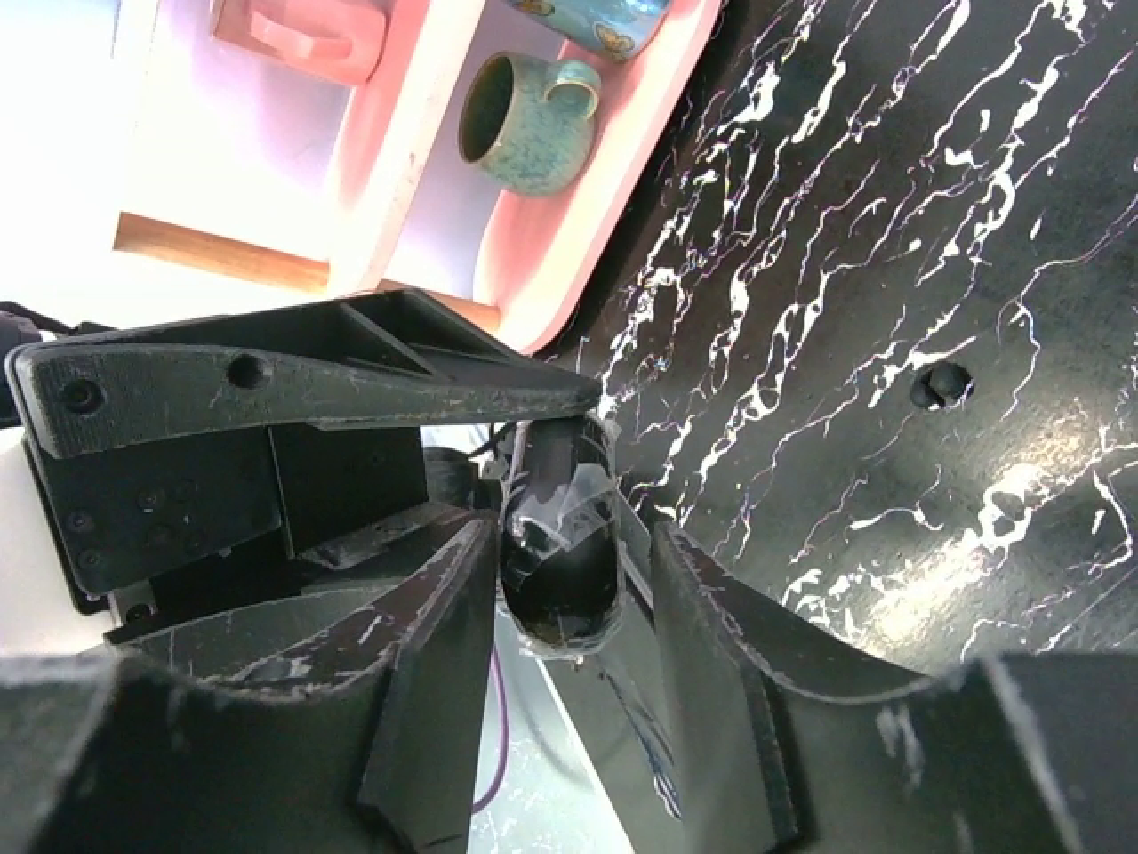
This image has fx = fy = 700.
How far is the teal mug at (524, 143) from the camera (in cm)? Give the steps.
True size ≈ 10.0 cm
Opposite edges: (518, 192), (536, 60)
Size in the image = √((536 − 518)² + (192 − 60)²) = 133 px
Depth = focal length × true size / size in the image = 700 × 10.0 / 133 = 52.6 cm
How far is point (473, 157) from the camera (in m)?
0.576
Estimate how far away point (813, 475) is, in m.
0.412
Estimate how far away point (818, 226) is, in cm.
43.0
